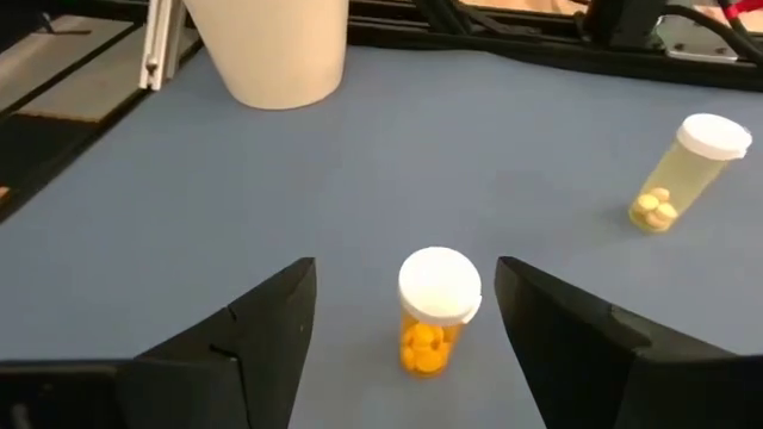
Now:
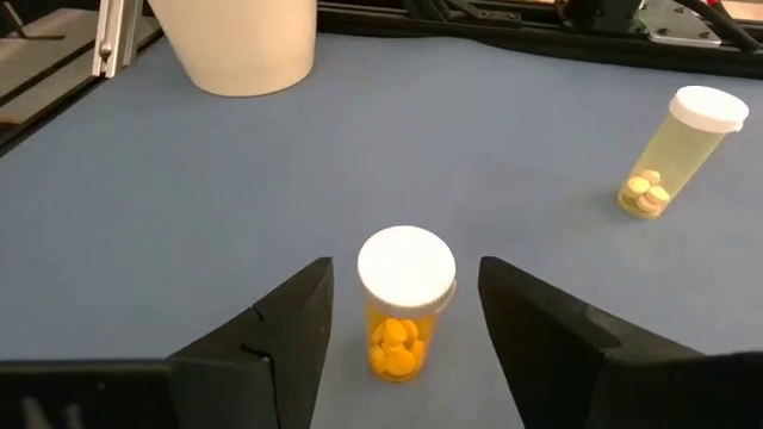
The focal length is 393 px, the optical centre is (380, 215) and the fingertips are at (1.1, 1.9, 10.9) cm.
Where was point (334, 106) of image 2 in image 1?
[363, 119]
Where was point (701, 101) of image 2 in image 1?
[707, 131]
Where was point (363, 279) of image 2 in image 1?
[401, 290]
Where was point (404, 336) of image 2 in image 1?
[431, 338]
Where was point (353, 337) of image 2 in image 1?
[385, 338]
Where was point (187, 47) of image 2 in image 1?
[226, 59]
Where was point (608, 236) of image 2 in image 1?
[619, 249]
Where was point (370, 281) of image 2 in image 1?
[406, 292]
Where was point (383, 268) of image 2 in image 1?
[417, 282]
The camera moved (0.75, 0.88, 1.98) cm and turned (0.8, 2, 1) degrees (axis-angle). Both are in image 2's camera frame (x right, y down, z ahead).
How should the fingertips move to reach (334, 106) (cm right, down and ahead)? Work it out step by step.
Same point in image 1: (363, 119)
Lens distortion: small
Without the rotation = (363, 119) rotated by (-0.8, -2, -1) degrees = (348, 125)
Parallax in y = 125 − 106 = 19 px
Pixels from centre = 125 − 215 = -90 px
Depth = (focal length × move down − pixels from centre × move ahead) ÷ parallax = (393 × 0.88 − (-90) × 1.98) ÷ 19 = (345.84 − (-178.2)) ÷ 19 = 524.04 ÷ 19 = 27.6 cm
Right of the camera = (x − centre x) × depth ÷ focal length = (334 − 380) × 27.6 ÷ 393 = -3.2 cm
Down from the camera = (y − centre y) × depth ÷ focal length = (106 − 215) × 27.6 ÷ 393 = -7.7 cm
Offset = (right, down, depth) − fingertips = (-3.2, -7.7, 27.6) − (1.1, 1.9, 10.9) = (-4.3, -9.6, 16.7) cm
Between the fingers? no
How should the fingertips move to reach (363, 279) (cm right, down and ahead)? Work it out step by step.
Same point in image 1: (401, 290)
Lens distortion: small
Without the rotation = (401, 290) rotated by (-0.8, -2, -1) degrees = (389, 295)
Parallax in x = 389 − 363 = 26 px
Pixels from centre = 389 − 380 = 9 px
Depth = (focal length × move right − pixels from centre × move ahead) ÷ parallax = (393 × 0.75 − 9 × 1.98) ÷ 26 = (294.75 − 17.82) ÷ 26 = 276.93 ÷ 26 = 10.7 cm
Right of the camera = (x − centre x) × depth ÷ focal length = (363 − 380) × 10.7 ÷ 393 = -0.5 cm
Down from the camera = (y − centre y) × depth ÷ focal length = (279 − 215) × 10.7 ÷ 393 = 1.7 cm
Offset = (right, down, depth) − fingertips = (-0.5, 1.7, 10.7) − (1.1, 1.9, 10.9) = (-1.6, -0.2, -0.2) cm
Between the fingers? yes
